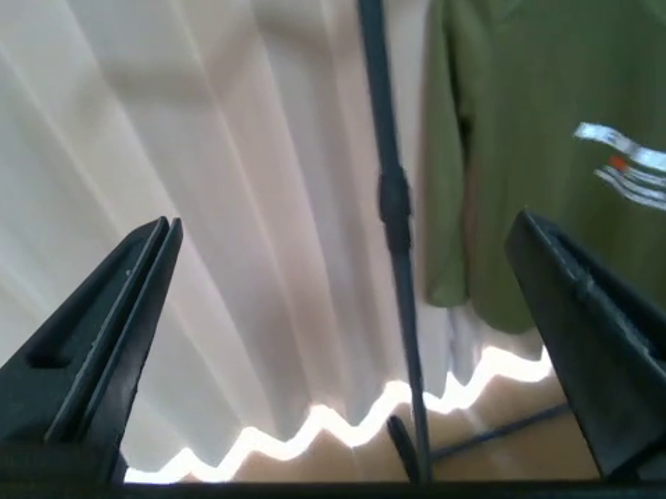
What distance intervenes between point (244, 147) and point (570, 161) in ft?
1.313

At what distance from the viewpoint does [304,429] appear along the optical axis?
1148 millimetres

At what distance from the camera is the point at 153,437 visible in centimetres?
101.5

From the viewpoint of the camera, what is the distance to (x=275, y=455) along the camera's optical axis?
44.35 inches

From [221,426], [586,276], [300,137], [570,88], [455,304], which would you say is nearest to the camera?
[586,276]

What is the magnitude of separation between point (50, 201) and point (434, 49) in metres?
0.517

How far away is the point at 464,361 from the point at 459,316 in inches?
7.58

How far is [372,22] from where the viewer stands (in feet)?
1.026

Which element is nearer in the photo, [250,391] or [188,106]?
[188,106]

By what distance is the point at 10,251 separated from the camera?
594 mm

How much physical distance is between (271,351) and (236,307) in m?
0.170

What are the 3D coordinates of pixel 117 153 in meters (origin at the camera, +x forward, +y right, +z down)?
(0.548, -0.268, -0.119)

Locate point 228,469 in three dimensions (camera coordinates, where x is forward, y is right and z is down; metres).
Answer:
(1.131, -0.267, 0.556)

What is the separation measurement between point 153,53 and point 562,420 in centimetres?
110.1

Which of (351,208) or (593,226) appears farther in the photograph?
(351,208)

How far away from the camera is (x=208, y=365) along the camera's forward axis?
935 mm

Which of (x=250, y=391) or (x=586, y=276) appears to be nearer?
(x=586, y=276)

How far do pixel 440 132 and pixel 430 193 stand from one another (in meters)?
0.097

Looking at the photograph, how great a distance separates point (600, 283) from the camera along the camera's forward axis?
0.112 m

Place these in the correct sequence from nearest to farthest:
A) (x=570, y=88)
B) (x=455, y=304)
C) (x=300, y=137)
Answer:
(x=570, y=88)
(x=300, y=137)
(x=455, y=304)

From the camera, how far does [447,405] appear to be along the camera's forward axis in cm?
112.7

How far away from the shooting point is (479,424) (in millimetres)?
1088

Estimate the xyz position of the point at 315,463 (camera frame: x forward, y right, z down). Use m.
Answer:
(1.097, -0.045, 0.519)
